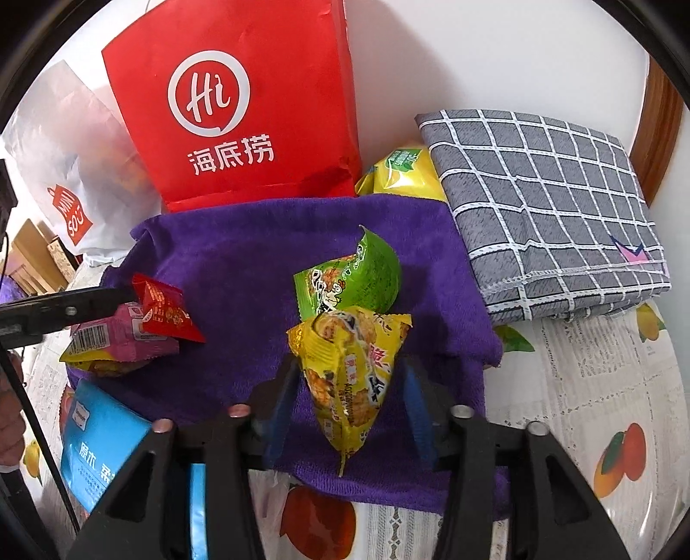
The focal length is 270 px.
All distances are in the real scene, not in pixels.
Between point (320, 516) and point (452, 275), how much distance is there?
174 mm

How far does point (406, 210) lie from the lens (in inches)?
8.51

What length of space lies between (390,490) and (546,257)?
0.191m

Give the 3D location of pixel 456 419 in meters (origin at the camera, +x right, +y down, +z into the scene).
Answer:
(0.033, 0.039, 0.071)

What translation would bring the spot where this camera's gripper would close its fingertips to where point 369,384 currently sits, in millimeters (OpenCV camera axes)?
(6, -1, -29)

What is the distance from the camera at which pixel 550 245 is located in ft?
0.566

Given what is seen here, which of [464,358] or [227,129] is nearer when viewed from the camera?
[464,358]

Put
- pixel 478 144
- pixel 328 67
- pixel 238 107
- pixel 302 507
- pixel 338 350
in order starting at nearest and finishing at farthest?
pixel 338 350, pixel 302 507, pixel 328 67, pixel 238 107, pixel 478 144

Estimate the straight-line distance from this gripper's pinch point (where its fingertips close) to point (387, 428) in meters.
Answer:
0.046

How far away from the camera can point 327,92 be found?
0.160 metres

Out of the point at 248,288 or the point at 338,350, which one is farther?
the point at 248,288

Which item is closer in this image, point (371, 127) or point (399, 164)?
point (399, 164)

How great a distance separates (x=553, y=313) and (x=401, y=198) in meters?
0.157

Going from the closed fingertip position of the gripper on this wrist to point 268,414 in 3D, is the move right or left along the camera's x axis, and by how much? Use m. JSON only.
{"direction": "left", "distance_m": 0.027}

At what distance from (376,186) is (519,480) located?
0.792ft

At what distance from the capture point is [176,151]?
19.4cm

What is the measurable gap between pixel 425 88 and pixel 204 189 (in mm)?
269

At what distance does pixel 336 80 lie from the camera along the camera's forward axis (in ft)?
0.502

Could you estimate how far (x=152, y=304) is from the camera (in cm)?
15.7

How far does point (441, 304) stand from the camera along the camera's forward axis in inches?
6.47

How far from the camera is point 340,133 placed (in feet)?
0.624

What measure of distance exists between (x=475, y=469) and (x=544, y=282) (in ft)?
0.526

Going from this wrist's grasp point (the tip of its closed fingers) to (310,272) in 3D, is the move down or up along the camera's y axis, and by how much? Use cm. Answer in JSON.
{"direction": "up", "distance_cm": 5.1}

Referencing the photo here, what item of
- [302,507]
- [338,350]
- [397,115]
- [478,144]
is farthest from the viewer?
[397,115]

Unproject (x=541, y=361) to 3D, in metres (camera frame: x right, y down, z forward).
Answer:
(0.139, 0.050, 0.152)

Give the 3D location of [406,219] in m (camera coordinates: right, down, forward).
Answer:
(0.047, -0.062, 0.216)

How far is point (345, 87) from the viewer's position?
0.167 metres
